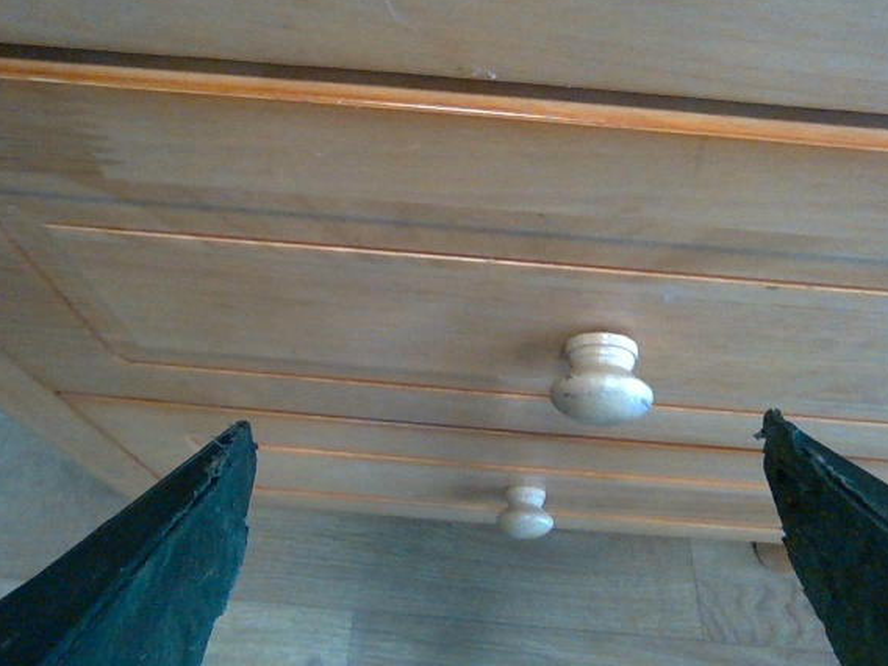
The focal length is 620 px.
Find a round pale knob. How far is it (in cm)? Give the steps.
Position in the image: (524, 518)
Endpoints: (525, 486), (525, 538)
Size in pixels = 538 - 486 = 52 px
True size ≈ 2.3 cm
Depth = focal length · true size / size in pixels = 620 · 2.3 / 52 = 27.4 cm
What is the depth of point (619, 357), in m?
0.153
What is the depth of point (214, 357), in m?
0.187
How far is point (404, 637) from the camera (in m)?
0.413
